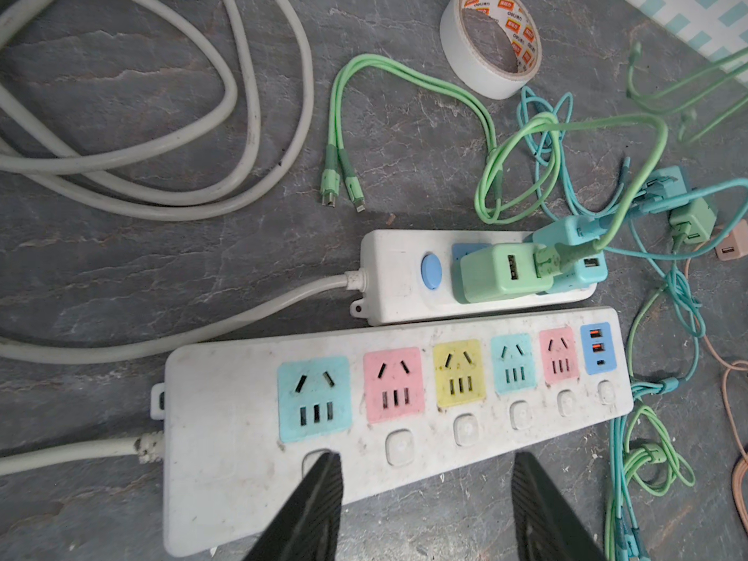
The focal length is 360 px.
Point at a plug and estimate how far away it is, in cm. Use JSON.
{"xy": [500, 274], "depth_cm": 18.2}
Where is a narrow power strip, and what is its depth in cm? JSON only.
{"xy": [415, 397], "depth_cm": 19.4}
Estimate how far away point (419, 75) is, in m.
0.265
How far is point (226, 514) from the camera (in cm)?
14.7
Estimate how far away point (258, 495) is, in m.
0.153
